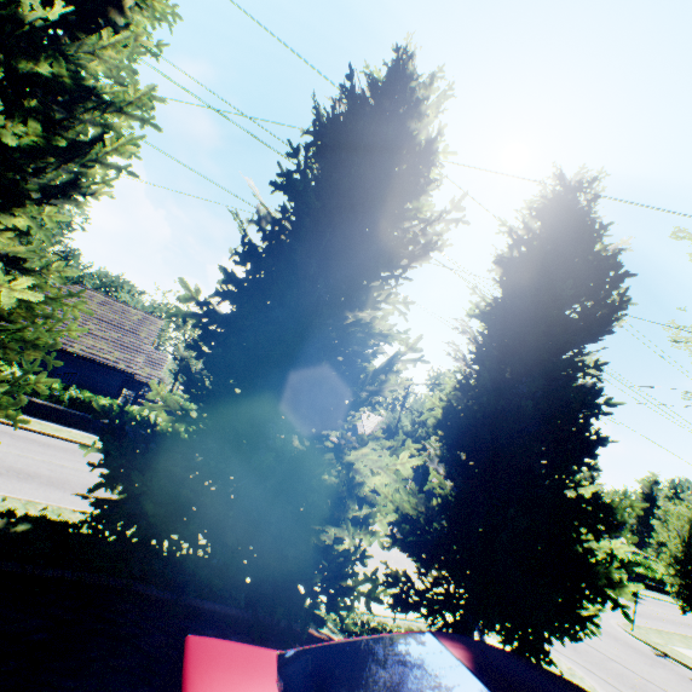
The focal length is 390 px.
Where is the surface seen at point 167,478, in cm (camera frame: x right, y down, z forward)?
(-230, 171, 511)

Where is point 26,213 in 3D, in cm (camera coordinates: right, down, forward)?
(-428, -178, 537)

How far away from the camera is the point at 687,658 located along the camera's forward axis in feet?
49.8

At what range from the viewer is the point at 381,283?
613 centimetres

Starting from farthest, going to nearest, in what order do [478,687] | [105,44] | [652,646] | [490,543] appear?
[652,646]
[490,543]
[105,44]
[478,687]

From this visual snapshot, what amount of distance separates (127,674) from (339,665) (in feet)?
8.07

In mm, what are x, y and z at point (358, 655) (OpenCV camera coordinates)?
(63, 1415, 1770)

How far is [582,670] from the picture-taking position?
1010cm

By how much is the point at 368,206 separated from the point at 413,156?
2192mm

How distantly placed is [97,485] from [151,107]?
204 inches

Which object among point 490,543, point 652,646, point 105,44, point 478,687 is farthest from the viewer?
point 652,646

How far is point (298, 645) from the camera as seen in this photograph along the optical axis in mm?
4986

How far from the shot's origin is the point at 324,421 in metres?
6.08

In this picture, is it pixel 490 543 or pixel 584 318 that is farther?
pixel 584 318

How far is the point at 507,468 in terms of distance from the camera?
320 inches

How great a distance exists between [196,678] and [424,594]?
26.1 ft

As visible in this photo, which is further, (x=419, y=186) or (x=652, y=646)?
(x=652, y=646)

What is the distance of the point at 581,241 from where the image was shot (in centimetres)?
907

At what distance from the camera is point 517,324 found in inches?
349

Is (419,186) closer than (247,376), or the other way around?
(247,376)

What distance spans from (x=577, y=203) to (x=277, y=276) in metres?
8.78

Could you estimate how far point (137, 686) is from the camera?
2.99 m

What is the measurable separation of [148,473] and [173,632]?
1.62m
